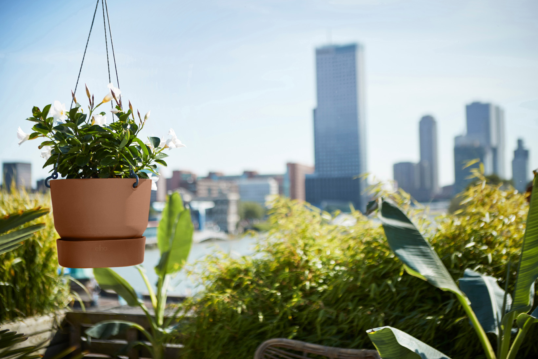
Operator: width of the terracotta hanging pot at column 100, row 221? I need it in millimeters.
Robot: approx. 225 millimeters
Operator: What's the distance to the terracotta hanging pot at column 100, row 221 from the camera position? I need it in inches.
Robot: approx. 41.5 inches
